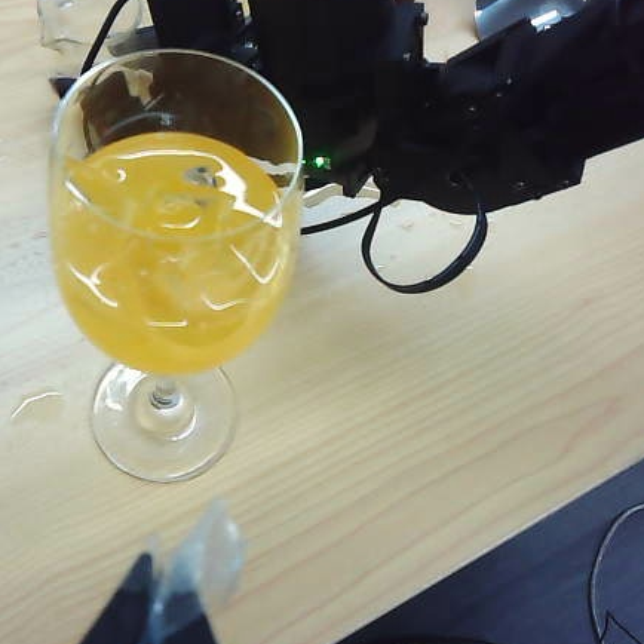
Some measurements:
axial distance tip to the goblet at <175, 251> - 9 centimetres
tool-frame up/down offset to the goblet at <175, 251> - Up by 1 centimetre
